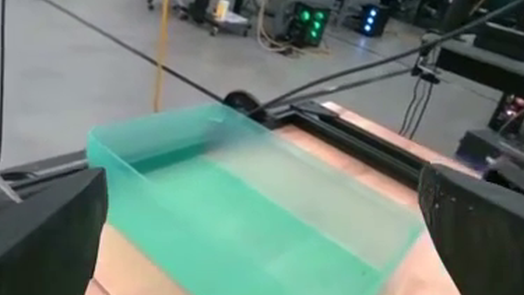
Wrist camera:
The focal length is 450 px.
Q1. Say whether I should move up or down, in my camera's view, to point at the teal tray at [260, 210].
A1. Head down to aim at the teal tray at [260, 210].

Q2. How far forward is the teal tray at [260, 210], measured from the fingertips along where the gripper points?
A2. The teal tray at [260, 210] is 308 mm ahead.

